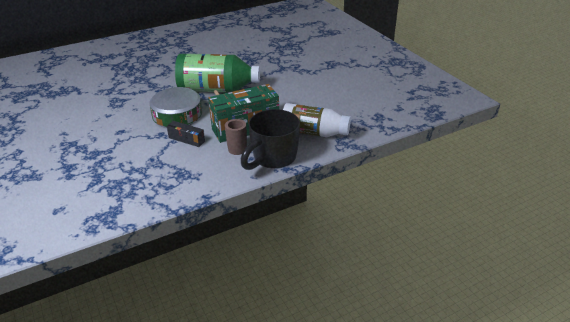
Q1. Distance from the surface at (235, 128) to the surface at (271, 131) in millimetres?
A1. 57 millimeters

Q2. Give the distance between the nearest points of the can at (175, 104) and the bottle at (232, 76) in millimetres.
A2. 19 millimeters

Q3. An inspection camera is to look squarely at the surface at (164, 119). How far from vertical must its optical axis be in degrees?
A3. 90°

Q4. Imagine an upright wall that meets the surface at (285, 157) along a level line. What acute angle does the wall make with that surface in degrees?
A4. 7°

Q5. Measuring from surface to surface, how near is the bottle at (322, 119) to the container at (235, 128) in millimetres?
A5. 61 millimeters

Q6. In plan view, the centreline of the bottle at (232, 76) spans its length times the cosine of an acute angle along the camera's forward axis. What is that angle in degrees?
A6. 85°

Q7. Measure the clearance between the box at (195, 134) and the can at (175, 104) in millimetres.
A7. 10 millimeters

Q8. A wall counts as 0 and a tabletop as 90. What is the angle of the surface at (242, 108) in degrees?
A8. 1°

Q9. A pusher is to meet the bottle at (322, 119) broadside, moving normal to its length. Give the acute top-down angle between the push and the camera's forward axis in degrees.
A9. 16°

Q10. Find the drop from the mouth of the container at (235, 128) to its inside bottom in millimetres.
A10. 39 millimeters

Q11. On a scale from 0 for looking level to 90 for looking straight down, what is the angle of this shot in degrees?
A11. 37°

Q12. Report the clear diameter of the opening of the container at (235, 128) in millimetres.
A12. 23 millimeters

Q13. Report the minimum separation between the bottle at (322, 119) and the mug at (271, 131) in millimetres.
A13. 17 millimeters

